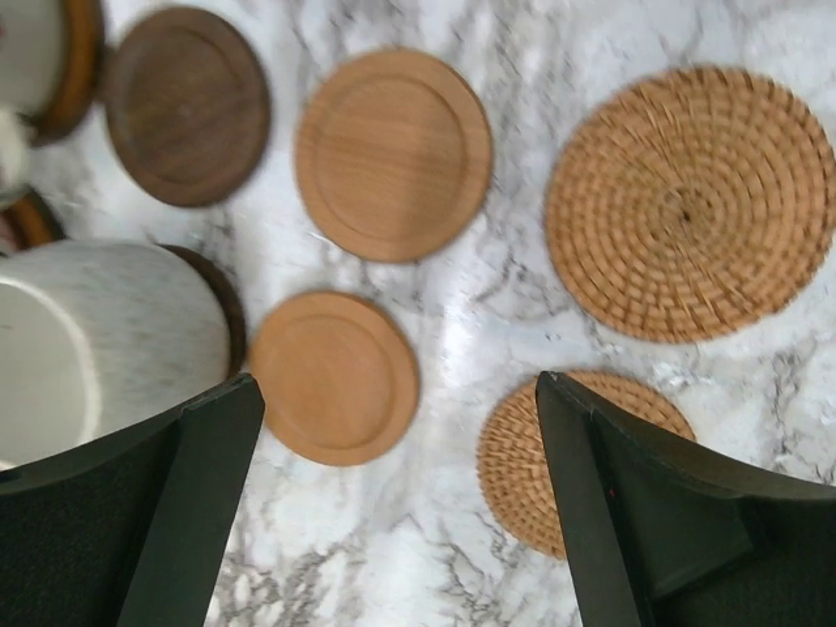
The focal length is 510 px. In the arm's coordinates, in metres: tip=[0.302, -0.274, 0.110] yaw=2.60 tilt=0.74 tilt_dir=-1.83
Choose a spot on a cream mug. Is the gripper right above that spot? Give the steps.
Cream mug: pixel (114, 332)
Going straight down, the gripper lands at: (454, 326)
Error right in the picture ≈ -0.110 m
Error up in the picture ≈ 0.008 m
Picture right, in the arm's axes = (cos(yaw), sin(yaw)) = (cos(2.60), sin(2.60)) = (-0.857, 0.516)
Picture up, in the arm's axes = (-sin(yaw), cos(yaw)) = (-0.516, -0.857)
Move = error right × picture right + error up × picture up = -0.110 × (-0.857, 0.516) + 0.008 × (-0.516, -0.857) = (0.090, -0.064) m
New position = tip + move = (0.302, -0.274) + (0.090, -0.064) = (0.392, -0.338) m
Distance to move = √(0.090² + (-0.064)²) = 0.110 m
Lined up (within 0.02 m)? 0.110 ≥ 0.02, so no
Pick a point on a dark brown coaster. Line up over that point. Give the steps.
Dark brown coaster: pixel (187, 92)
Going straight down, the gripper lands at: (454, 326)
Error right in the picture ≈ -0.125 m
Error up in the picture ≈ 0.108 m
Picture right, in the arm's axes = (cos(yaw), sin(yaw)) = (cos(2.60), sin(2.60)) = (-0.857, 0.516)
Picture up, in the arm's axes = (-sin(yaw), cos(yaw)) = (-0.516, -0.857)
Move = error right × picture right + error up × picture up = -0.125 × (-0.857, 0.516) + 0.108 × (-0.516, -0.857) = (0.051, -0.157) m
New position = tip + move = (0.302, -0.274) + (0.051, -0.157) = (0.353, -0.431) m
Distance to move = √(0.051² + (-0.157)²) = 0.165 m
Lined up already (within 0.02 m)? 0.165 ≥ 0.02, so no
